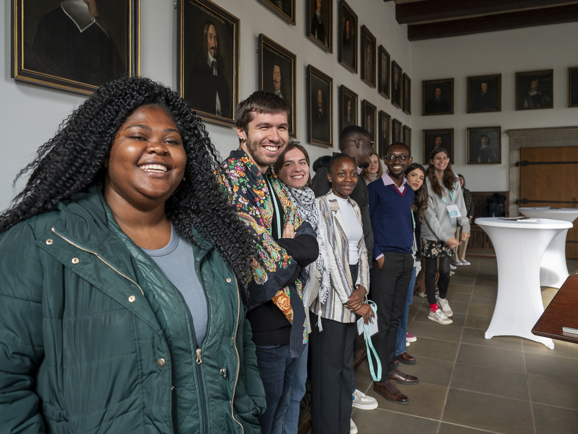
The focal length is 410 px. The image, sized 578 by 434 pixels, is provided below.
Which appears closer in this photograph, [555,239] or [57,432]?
[57,432]

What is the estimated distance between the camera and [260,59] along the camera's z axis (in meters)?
4.08

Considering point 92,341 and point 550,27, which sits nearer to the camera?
point 92,341

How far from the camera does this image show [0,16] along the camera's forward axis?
184 cm

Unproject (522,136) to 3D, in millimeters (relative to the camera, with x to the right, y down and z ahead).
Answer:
(6095, -2110, 10813)

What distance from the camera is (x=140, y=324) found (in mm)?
1061

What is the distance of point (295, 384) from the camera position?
2.26 meters

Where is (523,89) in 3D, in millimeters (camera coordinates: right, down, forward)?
(6068, -3291, 10719)

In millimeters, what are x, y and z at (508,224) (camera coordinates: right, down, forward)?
(2570, 86, 4842)

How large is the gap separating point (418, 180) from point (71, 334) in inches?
171

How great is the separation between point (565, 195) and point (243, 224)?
1174cm

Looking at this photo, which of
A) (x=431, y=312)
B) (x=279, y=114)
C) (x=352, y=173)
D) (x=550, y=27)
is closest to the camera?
(x=279, y=114)

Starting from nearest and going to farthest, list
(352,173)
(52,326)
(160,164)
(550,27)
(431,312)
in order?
(52,326) → (160,164) → (352,173) → (431,312) → (550,27)

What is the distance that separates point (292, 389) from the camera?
228 cm

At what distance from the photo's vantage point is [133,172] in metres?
1.20

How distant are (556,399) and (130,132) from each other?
4104 millimetres

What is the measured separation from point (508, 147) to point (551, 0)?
3561mm

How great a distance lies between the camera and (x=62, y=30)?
6.82 ft

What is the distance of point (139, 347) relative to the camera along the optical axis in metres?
1.06

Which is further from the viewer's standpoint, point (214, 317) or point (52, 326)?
point (214, 317)

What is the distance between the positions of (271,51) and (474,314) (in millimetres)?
4590

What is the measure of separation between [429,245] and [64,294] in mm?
5079

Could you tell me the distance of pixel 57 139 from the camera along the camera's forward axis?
123cm
